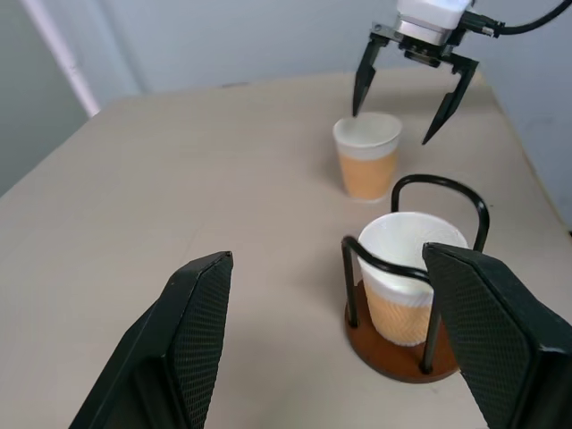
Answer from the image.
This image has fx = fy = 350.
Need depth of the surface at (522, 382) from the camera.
around 6.2 centimetres
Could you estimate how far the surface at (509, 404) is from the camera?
around 6.6 centimetres
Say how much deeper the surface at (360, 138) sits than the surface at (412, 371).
around 13.2 centimetres
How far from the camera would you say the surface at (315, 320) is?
around 30.9 centimetres
